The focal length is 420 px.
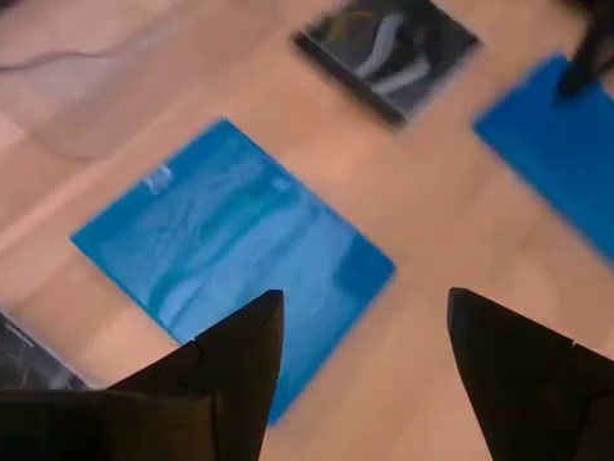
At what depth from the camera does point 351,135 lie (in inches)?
13.46

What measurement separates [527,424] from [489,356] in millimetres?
14

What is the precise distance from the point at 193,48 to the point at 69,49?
9.5 cm

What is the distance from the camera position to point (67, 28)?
13.13 inches

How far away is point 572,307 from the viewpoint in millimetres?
316

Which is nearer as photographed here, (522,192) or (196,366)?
(196,366)

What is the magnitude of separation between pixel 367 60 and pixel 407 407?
11.20 inches

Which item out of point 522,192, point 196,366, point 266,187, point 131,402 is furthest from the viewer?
point 522,192

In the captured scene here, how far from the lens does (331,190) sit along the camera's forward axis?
320 mm

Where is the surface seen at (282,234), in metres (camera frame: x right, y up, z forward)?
(-0.017, -0.003, 0.289)

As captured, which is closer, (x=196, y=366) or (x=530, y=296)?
(x=196, y=366)

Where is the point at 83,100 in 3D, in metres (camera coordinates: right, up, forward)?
(-0.167, 0.097, 0.313)

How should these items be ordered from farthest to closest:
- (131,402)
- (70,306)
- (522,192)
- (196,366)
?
(522,192)
(70,306)
(196,366)
(131,402)

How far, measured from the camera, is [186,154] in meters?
0.30

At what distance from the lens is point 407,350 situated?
284 millimetres

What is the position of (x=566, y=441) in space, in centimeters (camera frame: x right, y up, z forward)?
(3.8, -3.1, 6.0)

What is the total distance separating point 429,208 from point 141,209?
0.21 m

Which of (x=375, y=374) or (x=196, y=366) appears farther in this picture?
(x=375, y=374)

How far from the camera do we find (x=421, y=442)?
26.3 centimetres

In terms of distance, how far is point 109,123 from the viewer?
309 millimetres

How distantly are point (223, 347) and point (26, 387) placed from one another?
0.757 ft

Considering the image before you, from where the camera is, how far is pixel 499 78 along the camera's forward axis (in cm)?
39.4

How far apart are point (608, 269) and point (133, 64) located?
420 mm
